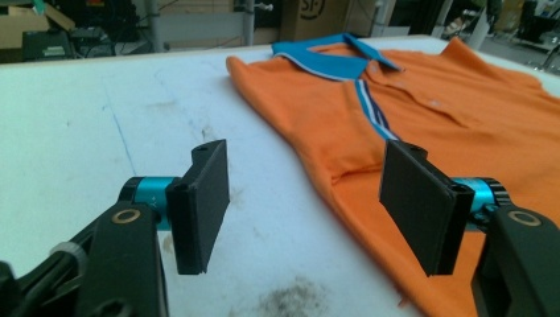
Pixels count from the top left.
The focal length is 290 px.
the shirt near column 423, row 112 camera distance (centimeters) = 30.1
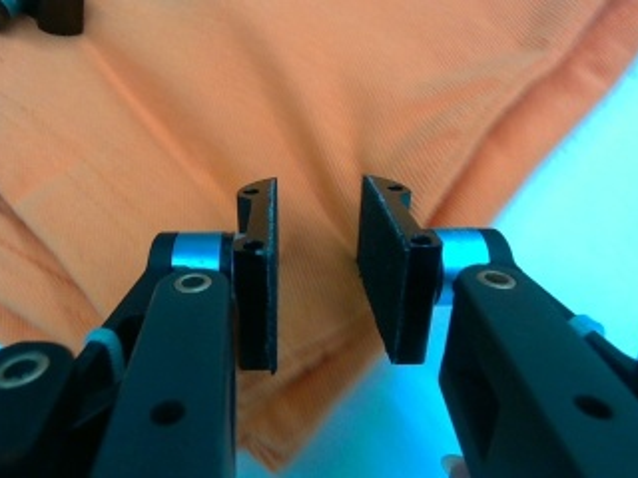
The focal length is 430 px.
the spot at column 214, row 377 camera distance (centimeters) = 5.3
